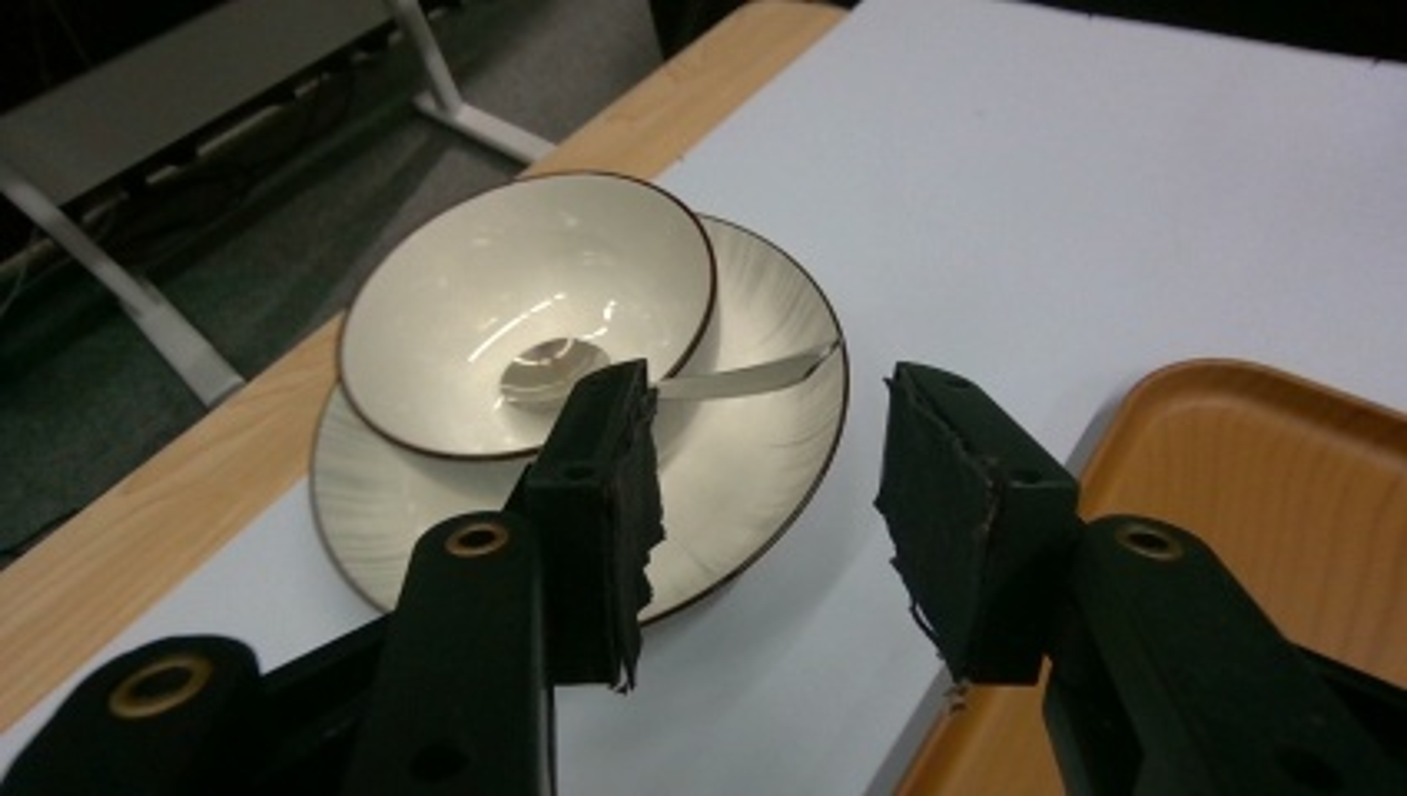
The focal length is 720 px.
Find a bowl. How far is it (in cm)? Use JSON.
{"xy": [569, 257], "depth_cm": 25.0}
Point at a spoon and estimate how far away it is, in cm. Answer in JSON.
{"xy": [539, 376], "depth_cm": 25.1}
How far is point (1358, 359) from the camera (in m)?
0.235
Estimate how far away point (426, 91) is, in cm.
180.2
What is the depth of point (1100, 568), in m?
0.067
